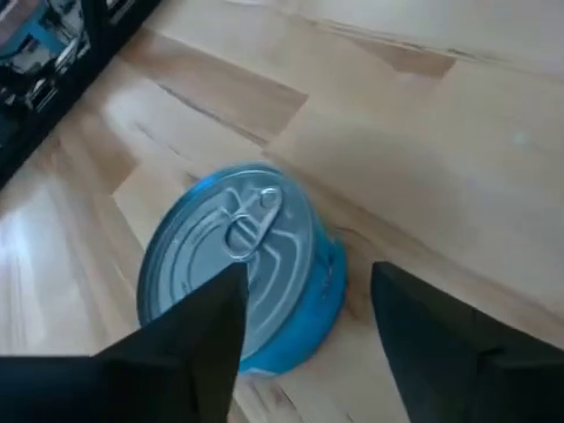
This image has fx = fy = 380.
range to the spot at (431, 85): 17.4 cm
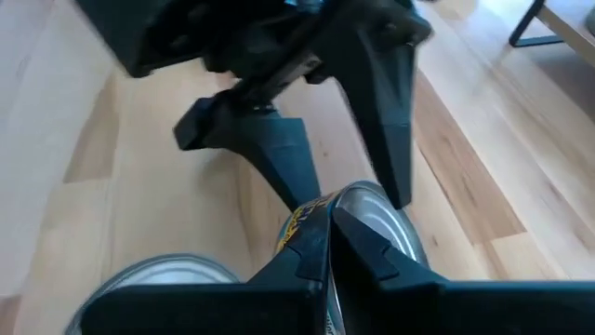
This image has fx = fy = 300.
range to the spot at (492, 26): 33.8 cm
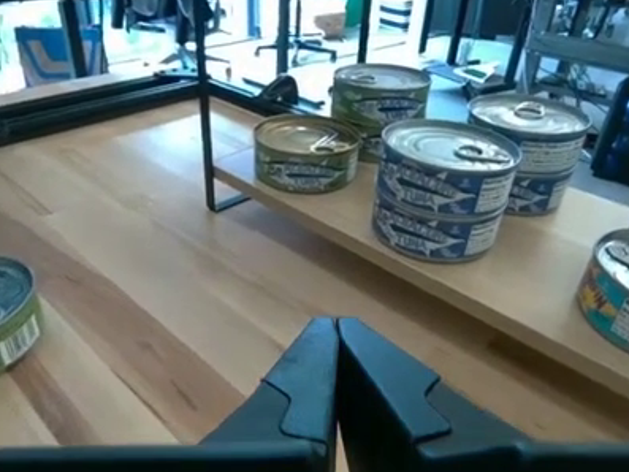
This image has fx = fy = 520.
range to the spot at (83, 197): 46.2 cm
